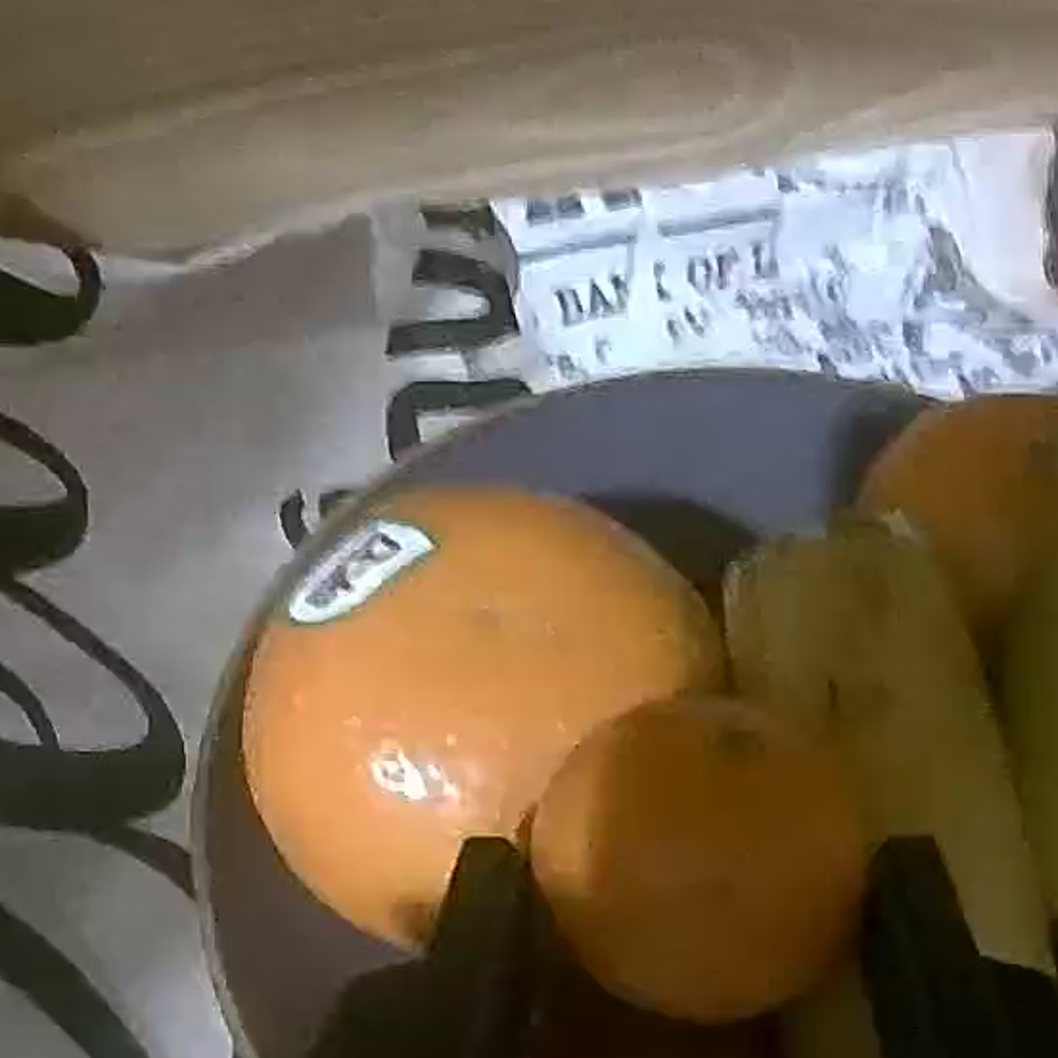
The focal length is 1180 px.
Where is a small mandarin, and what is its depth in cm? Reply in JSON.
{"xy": [700, 855], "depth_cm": 10.4}
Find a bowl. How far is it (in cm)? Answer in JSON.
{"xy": [514, 453], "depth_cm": 22.4}
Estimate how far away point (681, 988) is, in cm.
10.5
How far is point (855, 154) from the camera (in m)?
0.306
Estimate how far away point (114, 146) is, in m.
0.215
